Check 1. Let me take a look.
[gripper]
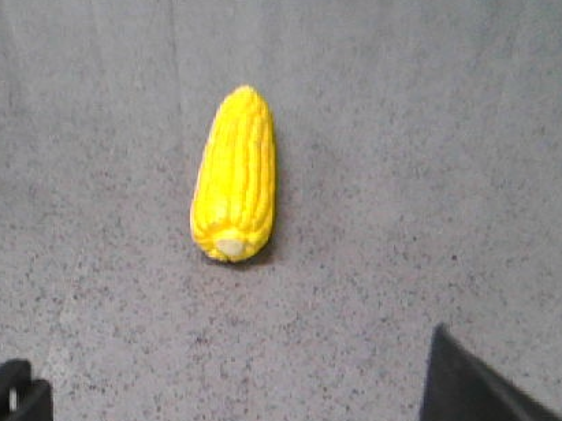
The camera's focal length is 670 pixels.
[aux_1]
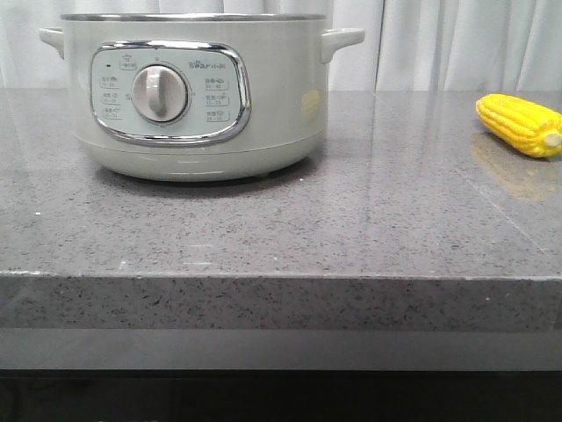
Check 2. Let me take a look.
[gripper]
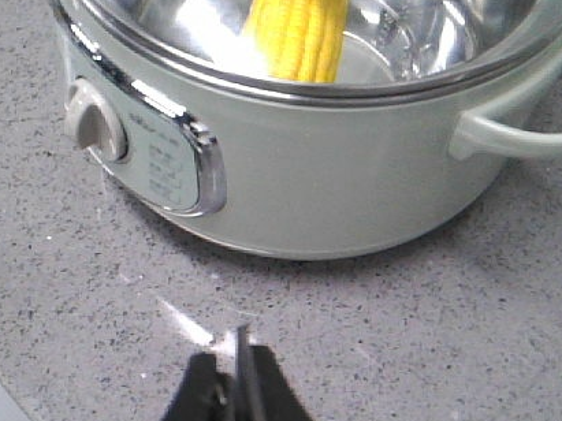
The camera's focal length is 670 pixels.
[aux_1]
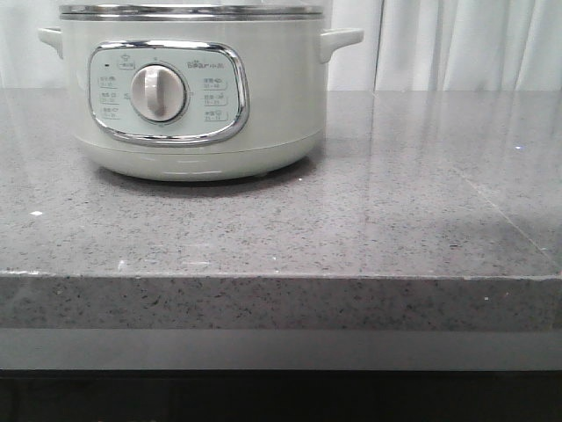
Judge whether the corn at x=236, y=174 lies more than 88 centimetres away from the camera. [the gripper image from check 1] no
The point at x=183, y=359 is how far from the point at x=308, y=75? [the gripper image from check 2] 14.7 centimetres
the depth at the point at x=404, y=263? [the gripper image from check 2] 36.3 centimetres
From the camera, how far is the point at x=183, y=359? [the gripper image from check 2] 32.3 centimetres
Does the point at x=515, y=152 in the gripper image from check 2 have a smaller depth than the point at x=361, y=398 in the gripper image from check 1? yes
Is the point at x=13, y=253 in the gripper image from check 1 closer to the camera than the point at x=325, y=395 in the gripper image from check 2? no
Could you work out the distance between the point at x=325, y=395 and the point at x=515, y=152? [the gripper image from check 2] 14.1 centimetres
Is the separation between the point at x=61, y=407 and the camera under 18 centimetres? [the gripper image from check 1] no
